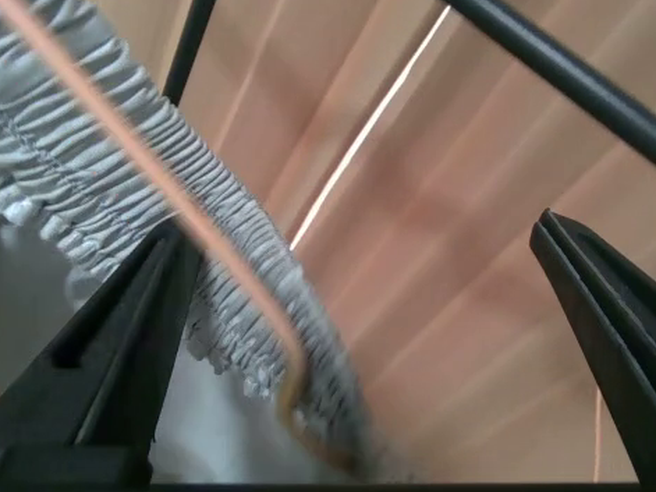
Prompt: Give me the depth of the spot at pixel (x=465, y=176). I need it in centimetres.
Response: 61.6 cm

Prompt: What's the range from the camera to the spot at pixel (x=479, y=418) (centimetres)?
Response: 81.9 cm

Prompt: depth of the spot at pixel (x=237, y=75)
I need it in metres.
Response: 0.735 m

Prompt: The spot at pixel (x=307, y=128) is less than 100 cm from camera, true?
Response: yes

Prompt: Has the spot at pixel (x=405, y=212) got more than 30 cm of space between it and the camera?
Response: yes

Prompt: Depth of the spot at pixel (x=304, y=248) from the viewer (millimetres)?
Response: 821 mm

